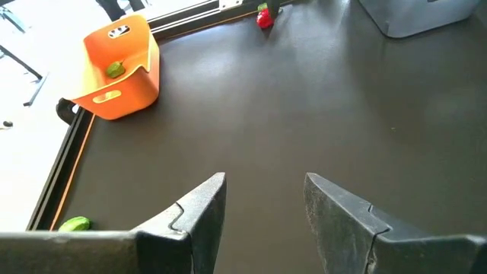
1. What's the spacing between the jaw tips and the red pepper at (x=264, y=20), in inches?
16.9 inches
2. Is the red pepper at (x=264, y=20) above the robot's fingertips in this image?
yes
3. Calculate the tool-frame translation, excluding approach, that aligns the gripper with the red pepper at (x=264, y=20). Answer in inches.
0.9 inches to the right; 4.3 inches up
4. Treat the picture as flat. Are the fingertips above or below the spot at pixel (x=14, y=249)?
above
